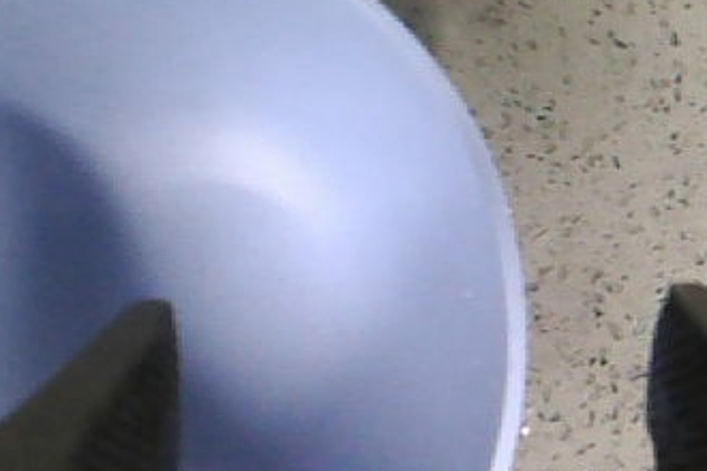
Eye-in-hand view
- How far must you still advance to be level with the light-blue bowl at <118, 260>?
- Close to 4.6 in.
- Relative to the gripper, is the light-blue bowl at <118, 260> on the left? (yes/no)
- Yes
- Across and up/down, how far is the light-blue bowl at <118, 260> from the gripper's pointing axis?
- Shift 2.7 in to the left and 2.1 in down.
